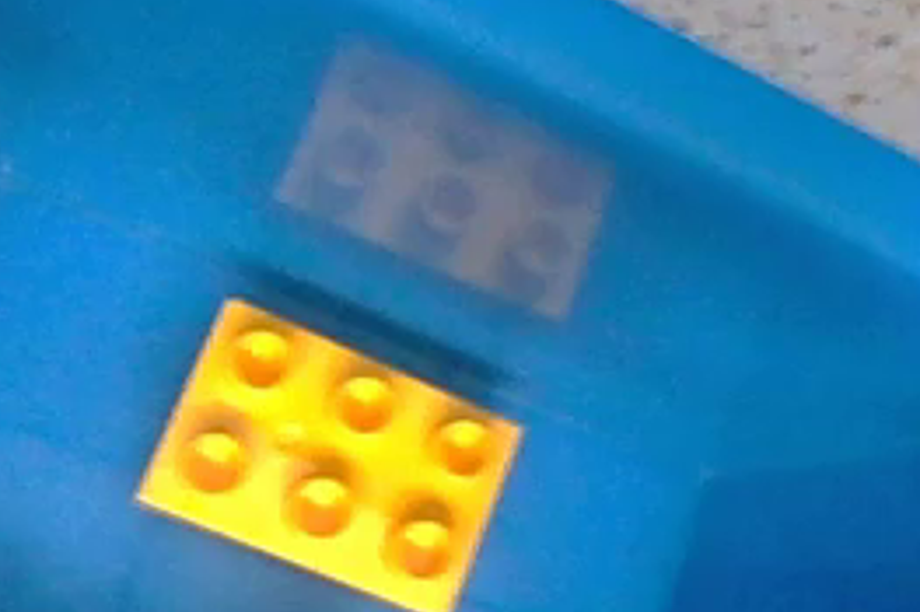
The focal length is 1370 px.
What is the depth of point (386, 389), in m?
0.20
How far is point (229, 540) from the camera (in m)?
0.21
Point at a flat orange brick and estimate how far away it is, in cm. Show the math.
Position in the image: (330, 456)
Edges: (180, 397), (487, 524)
Size in the image = √((487 - 180)² + (524 - 397)²) = 332 px
True size ≈ 4.8 cm
Depth = focal length × true size / size in the image = 1370 × 4.8 / 332 = 19.8 cm
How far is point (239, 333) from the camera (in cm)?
19.7
